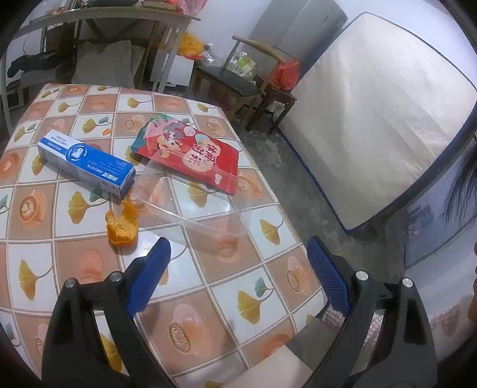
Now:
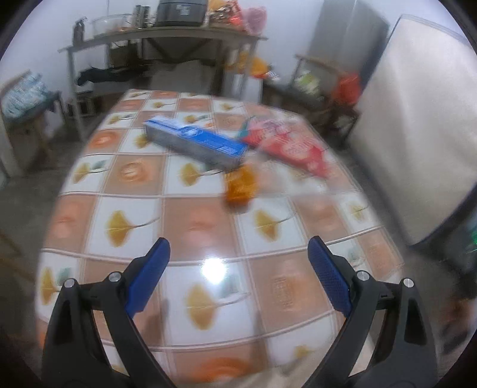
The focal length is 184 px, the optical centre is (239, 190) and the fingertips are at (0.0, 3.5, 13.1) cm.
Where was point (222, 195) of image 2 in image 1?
[108, 232]
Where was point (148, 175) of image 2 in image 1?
[42, 213]
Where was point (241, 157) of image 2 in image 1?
[127, 181]
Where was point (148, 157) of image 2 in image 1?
[42, 187]
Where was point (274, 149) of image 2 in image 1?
[172, 161]
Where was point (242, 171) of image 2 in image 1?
[125, 203]
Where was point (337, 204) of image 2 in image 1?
[245, 225]
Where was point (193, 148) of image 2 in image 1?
[80, 173]
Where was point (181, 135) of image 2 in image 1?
[68, 157]
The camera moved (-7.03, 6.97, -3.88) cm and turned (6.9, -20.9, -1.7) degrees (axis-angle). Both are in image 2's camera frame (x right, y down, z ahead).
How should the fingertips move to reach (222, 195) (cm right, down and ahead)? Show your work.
Same point in image 1: (108, 232)
Lens distortion: too large to triangulate
Depth by eye ~ 27.0 cm
Right of the camera = (x - centre x) * depth / focal length = (222 - 239) * 27.0 / 184 = -2.5 cm
Down from the camera = (y - centre y) * depth / focal length = (195 - 190) * 27.0 / 184 = 0.7 cm
Offset = (right, down, depth) - fingertips = (-2.5, 0.7, 27.0) - (0.0, 3.5, 13.1) = (-2.5, -2.8, 13.9) cm
Between the fingers? no
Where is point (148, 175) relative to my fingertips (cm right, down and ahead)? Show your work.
Same point in image 1: (42, 213)
Lens distortion: too large to triangulate
Depth by eye ~ 26.3 cm
Right of the camera ~ -14.2 cm
Down from the camera ~ -2.3 cm
Offset = (right, down, depth) - fingertips = (-14.2, -2.3, 26.3) - (0.0, 3.5, 13.1) = (-14.2, -5.8, 13.2) cm
Between the fingers? no
